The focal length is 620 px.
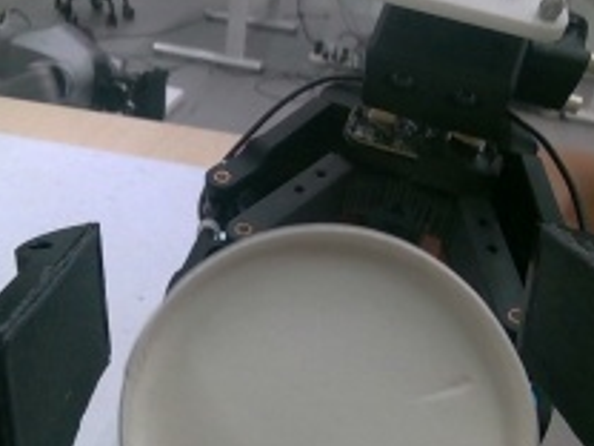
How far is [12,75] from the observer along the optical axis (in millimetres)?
1876

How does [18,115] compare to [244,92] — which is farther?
[244,92]

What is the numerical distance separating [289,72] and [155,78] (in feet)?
3.07

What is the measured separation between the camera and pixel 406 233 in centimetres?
20.2

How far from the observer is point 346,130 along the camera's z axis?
7.76 inches

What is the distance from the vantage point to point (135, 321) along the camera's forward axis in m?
0.33

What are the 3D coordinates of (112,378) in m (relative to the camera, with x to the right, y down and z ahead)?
(-0.090, 0.076, 0.293)

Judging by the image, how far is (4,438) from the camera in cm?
6.8

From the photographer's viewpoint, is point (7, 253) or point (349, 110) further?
point (7, 253)

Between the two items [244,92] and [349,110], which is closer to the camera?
[349,110]

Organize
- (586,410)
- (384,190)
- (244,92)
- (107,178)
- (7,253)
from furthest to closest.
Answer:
(244,92) → (107,178) → (7,253) → (384,190) → (586,410)

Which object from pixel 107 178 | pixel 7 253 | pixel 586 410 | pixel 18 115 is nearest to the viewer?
pixel 586 410

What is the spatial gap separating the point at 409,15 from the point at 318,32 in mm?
3222

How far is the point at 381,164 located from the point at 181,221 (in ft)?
0.82

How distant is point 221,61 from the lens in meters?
2.65

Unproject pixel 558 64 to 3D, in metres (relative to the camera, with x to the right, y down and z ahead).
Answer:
(0.070, -0.042, 0.173)

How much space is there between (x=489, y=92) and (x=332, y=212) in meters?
0.06

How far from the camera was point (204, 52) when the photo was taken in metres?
2.72

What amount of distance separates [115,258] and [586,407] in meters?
0.33

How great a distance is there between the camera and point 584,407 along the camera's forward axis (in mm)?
87

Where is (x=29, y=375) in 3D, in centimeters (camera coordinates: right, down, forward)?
(-3.2, 1.8, 7.2)

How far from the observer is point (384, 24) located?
0.17 meters

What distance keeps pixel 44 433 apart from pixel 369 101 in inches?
5.63
